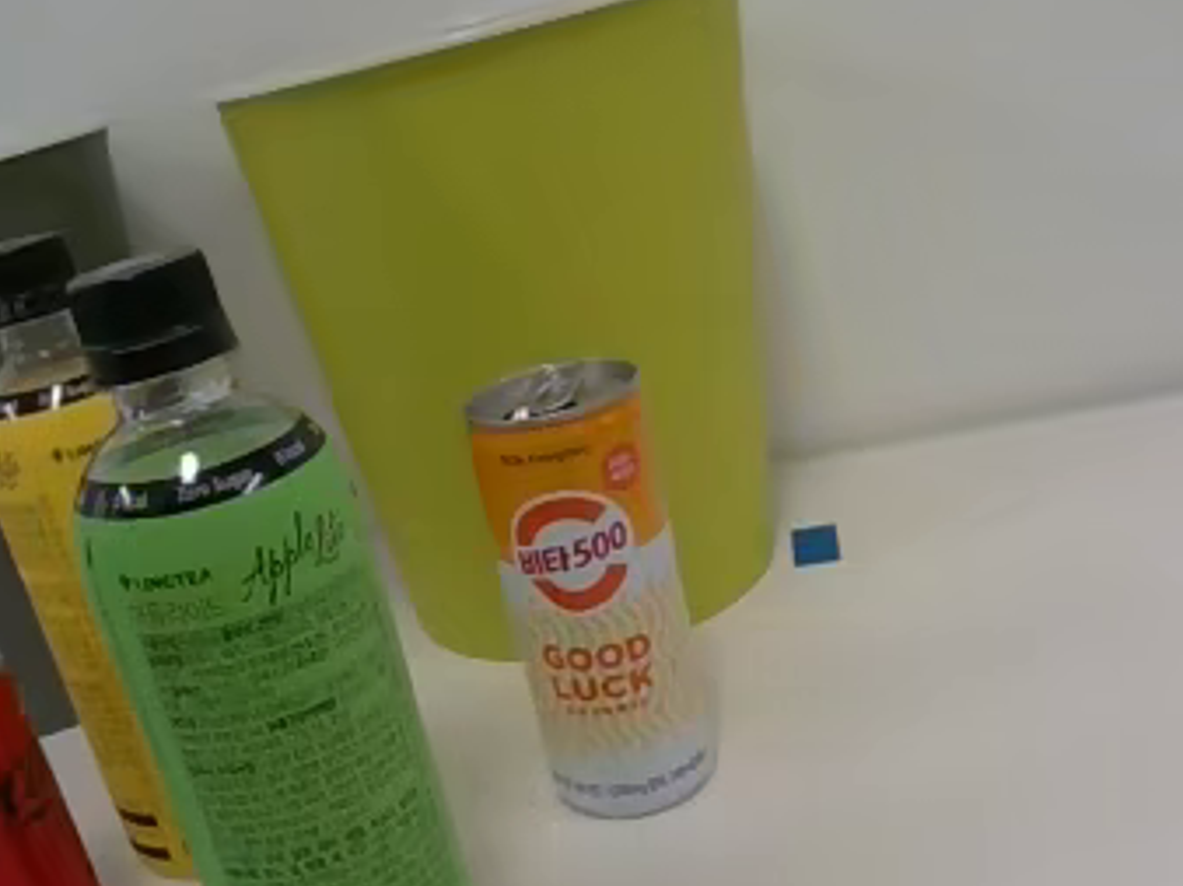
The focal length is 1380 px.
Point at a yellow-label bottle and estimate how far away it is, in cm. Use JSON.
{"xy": [33, 435], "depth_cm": 39.5}
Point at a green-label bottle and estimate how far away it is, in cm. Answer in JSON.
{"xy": [243, 590], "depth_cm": 28.1}
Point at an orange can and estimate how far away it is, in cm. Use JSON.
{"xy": [568, 481], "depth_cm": 38.0}
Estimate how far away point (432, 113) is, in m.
0.432
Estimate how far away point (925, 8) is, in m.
0.572
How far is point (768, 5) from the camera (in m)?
0.577
